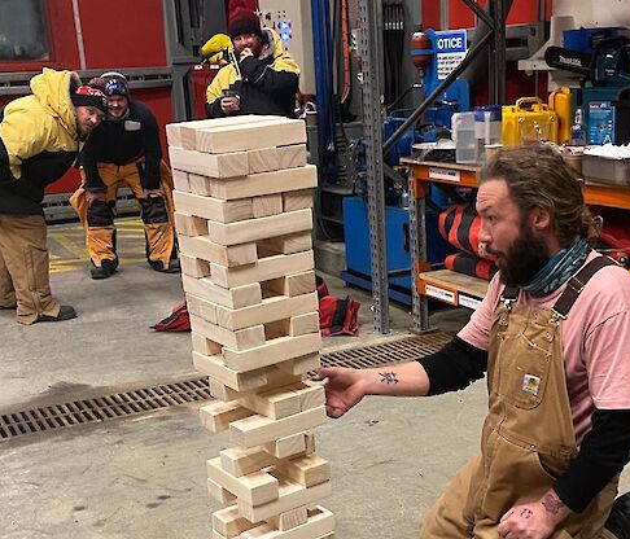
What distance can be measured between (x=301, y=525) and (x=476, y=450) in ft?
4.79

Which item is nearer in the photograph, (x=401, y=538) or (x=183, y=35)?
(x=401, y=538)

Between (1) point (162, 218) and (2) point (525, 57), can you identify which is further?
(1) point (162, 218)

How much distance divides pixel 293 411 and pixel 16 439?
214 centimetres

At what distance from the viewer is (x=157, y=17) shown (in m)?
9.14

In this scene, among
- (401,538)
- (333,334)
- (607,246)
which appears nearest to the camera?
(401,538)

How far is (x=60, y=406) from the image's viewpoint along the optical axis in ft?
13.2

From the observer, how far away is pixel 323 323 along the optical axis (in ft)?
16.1

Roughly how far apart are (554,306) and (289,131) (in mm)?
771

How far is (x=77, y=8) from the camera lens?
8787mm

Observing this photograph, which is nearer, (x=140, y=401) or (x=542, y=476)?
(x=542, y=476)

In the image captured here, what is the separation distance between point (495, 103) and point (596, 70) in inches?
42.6

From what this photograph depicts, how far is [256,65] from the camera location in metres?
5.70

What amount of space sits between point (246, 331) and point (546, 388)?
74 centimetres

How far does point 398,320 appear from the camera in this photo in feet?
16.5

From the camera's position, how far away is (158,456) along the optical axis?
134 inches

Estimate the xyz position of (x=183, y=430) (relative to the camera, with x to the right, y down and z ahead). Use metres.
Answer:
(-0.57, 0.69, 3.63)

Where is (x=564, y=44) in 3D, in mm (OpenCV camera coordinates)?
(1292, -1164, 4401)

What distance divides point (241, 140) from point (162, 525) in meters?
1.61

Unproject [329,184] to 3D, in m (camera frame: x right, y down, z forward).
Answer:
(0.11, -0.64, 6.42)

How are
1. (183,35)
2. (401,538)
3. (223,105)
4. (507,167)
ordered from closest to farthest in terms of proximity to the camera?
1. (507,167)
2. (401,538)
3. (223,105)
4. (183,35)

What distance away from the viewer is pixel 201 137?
181cm

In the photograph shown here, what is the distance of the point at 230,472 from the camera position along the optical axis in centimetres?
196
